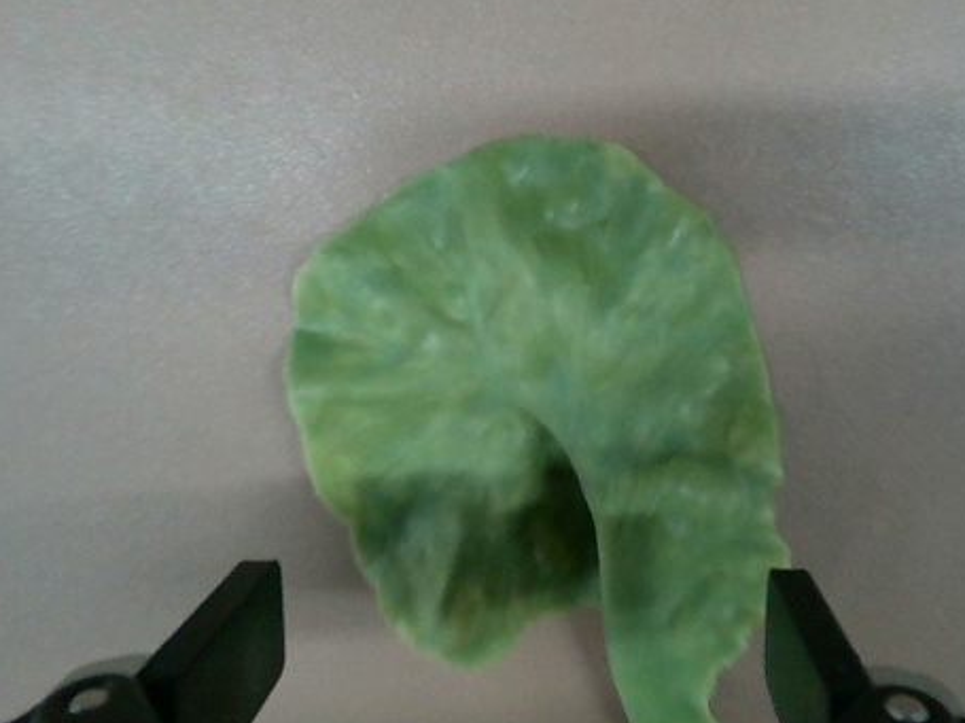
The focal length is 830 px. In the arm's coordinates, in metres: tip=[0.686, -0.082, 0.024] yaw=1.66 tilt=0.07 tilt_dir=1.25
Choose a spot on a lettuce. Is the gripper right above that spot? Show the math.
Lettuce: pixel (531, 439)
Going straight down, the gripper lands at: (525, 558)
Offset right in the picture ≈ 0.001 m
Offset up in the picture ≈ 0.028 m
Picture right, in the arm's axes = (cos(yaw), sin(yaw)) = (cos(1.66), sin(1.66)) = (-0.089, 0.996)
Picture up, in the arm's axes = (-sin(yaw), cos(yaw)) = (-0.996, -0.089)
Move = offset right * picture right + offset up * picture up = 0.001 * (-0.089, 0.996) + 0.028 * (-0.996, -0.089) = (-0.028, -0.001) m
New position = tip + move = (0.686, -0.082) + (-0.028, -0.001) = (0.658, -0.083) m
Distance to move = sqrt((-0.028)^2 + (-0.001)^2) = 0.028 m
Lined up (within 0.02 m)? 0.028 >= 0.02, so no
